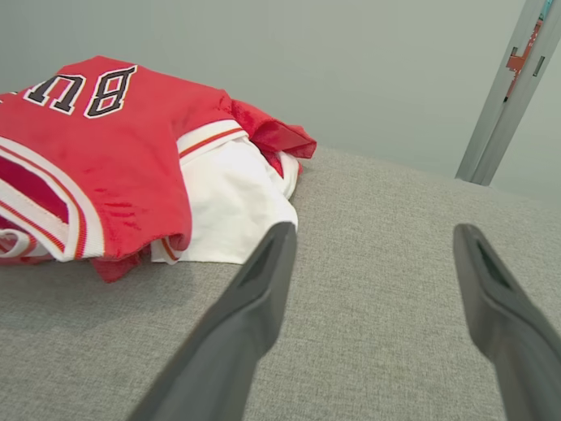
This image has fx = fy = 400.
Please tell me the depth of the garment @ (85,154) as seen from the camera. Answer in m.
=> Approximately 0.258 m.
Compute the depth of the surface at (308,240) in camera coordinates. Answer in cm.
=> Somewhere near 30.1 cm.
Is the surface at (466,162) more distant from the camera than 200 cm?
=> No.
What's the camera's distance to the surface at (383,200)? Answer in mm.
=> Around 365 mm.
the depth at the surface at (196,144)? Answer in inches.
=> Somewhere near 11.9 in.
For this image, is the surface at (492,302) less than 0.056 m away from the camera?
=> No.
